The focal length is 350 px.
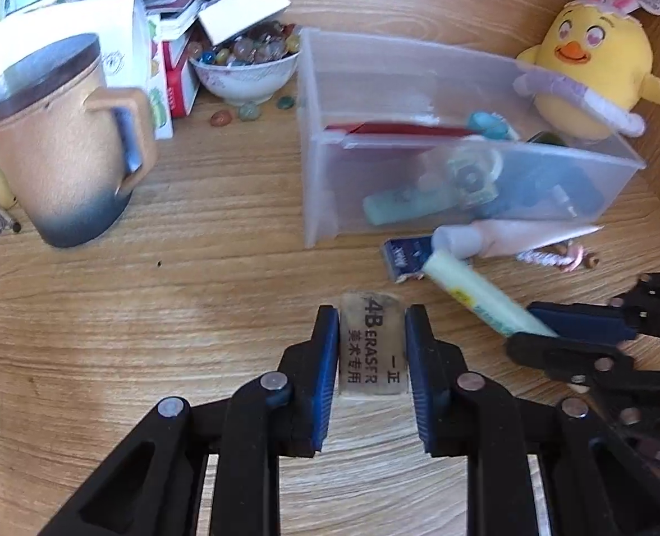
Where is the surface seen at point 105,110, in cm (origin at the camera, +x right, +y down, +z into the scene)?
(-13.1, -8.2, 15.0)

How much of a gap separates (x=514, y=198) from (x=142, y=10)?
278 mm

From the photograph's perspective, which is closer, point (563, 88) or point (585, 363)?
point (585, 363)

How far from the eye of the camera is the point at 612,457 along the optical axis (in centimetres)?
4.6

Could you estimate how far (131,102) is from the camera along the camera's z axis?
136mm

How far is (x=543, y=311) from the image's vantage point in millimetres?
142

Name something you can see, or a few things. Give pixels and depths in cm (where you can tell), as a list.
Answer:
- pink-and-white braided cord (554, 257)
- small blue packet (402, 257): 19.4 cm
- white cap (457, 241): 18.0 cm
- clear plastic bin (318, 181)
- brown mug (60, 148)
- wooden tabletop (195, 294): 18.0 cm

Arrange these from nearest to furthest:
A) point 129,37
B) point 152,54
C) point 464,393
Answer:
point 464,393 → point 129,37 → point 152,54

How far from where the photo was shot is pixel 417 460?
0.451ft

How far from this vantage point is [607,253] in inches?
8.50

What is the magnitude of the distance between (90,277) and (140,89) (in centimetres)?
11.5

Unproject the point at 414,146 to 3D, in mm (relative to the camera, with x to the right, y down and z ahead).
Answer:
(38, -55, 146)

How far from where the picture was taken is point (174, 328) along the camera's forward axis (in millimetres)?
167

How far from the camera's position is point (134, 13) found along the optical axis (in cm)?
14.2

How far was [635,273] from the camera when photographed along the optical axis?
0.205 metres

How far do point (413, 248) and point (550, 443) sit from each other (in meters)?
0.149

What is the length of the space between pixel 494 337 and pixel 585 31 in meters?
0.339

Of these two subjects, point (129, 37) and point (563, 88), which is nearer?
point (129, 37)
